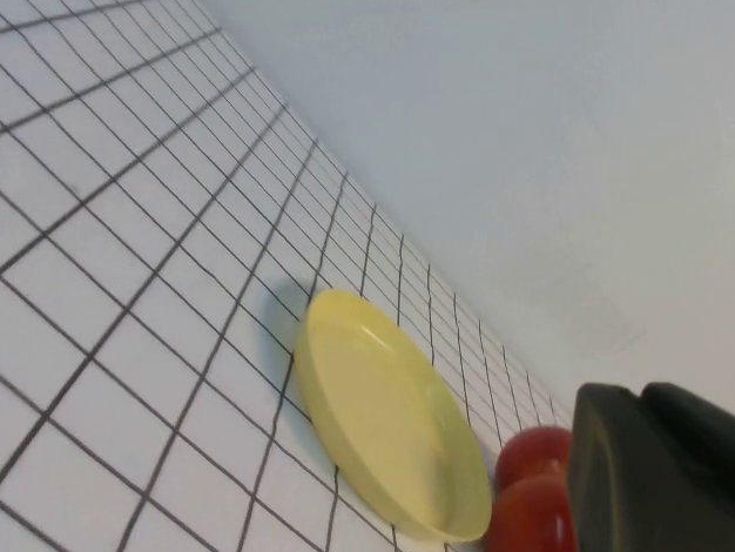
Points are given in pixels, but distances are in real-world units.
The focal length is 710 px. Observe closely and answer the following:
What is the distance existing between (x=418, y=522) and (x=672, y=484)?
0.321m

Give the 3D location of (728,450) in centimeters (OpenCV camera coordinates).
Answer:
(4.6, 2.2, 9.2)

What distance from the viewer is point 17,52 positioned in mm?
374

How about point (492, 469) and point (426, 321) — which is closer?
point (492, 469)

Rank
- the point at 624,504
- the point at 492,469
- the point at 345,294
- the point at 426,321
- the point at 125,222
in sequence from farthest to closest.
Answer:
the point at 426,321, the point at 492,469, the point at 345,294, the point at 125,222, the point at 624,504

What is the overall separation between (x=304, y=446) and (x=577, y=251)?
0.467 metres

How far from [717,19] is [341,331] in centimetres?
45.0

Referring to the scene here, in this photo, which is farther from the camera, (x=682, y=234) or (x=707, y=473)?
(x=682, y=234)

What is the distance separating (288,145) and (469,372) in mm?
271

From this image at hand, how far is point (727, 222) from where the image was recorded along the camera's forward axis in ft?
2.386

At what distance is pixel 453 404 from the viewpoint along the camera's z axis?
0.533 m

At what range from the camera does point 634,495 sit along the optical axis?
83 mm

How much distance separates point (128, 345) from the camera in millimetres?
312

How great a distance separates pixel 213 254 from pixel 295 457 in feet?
0.435

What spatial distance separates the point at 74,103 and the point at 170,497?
0.230m

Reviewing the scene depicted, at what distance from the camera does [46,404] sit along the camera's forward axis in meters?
0.258

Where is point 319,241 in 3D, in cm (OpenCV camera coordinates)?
(-3.8, -2.8, 56.8)

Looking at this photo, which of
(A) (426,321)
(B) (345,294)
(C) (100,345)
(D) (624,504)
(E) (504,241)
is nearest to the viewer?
(D) (624,504)

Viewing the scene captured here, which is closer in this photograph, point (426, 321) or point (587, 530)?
point (587, 530)

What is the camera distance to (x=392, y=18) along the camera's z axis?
2.133 feet

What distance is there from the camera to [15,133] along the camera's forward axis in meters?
0.335

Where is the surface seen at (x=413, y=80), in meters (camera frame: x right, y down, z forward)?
(0.044, -0.184, 0.673)

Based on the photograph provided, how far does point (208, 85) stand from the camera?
570mm
